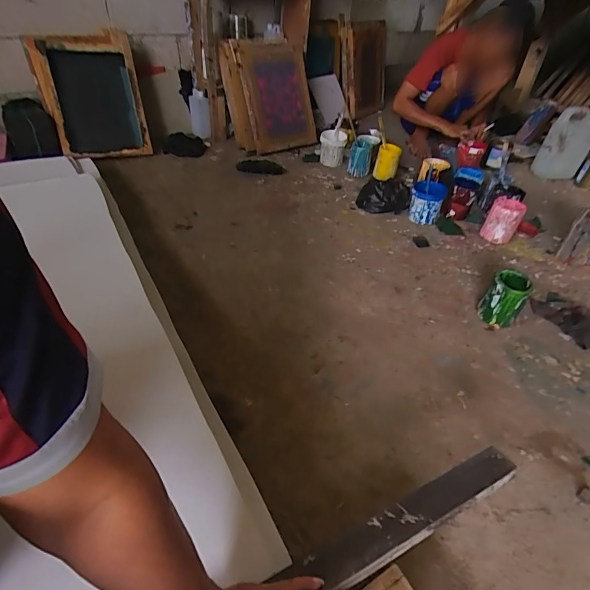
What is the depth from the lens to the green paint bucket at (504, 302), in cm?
103.7
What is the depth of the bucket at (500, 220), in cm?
134.6
